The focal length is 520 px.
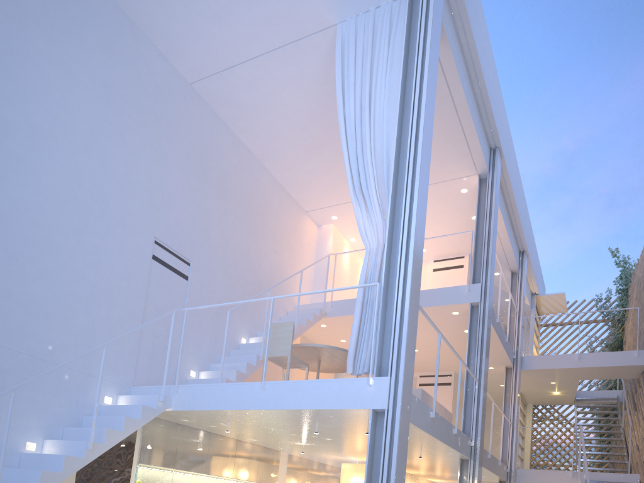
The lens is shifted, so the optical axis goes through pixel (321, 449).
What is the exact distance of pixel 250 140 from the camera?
14.3 feet

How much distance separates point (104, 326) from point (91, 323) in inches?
3.6

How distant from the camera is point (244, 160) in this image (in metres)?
4.43

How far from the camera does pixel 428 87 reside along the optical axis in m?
2.76

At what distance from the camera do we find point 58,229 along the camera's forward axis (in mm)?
2959

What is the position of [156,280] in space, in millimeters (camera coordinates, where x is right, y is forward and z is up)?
(-1159, 3618, 1184)

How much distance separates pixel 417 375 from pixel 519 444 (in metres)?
1.86

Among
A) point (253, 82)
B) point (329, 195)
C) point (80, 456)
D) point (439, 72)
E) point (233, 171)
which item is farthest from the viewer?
point (329, 195)

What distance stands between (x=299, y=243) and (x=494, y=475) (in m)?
3.10

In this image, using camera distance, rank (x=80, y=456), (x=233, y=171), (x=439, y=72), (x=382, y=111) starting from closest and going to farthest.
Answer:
(x=80, y=456), (x=382, y=111), (x=439, y=72), (x=233, y=171)

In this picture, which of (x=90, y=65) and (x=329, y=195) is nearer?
(x=90, y=65)

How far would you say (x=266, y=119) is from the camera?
412cm

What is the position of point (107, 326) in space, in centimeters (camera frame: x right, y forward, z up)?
(-135, 327, 78)

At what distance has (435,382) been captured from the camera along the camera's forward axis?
3.22 metres

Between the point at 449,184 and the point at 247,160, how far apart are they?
1813 millimetres

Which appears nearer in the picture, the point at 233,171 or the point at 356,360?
the point at 356,360

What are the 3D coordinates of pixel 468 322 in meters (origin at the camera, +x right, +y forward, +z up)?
(1.36, 4.80, 1.18)

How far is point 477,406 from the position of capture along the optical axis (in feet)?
13.9

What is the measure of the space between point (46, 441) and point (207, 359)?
1.51 metres

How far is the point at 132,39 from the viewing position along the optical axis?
133 inches

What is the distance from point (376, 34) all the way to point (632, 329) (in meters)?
5.07

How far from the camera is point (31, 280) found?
2.83 m
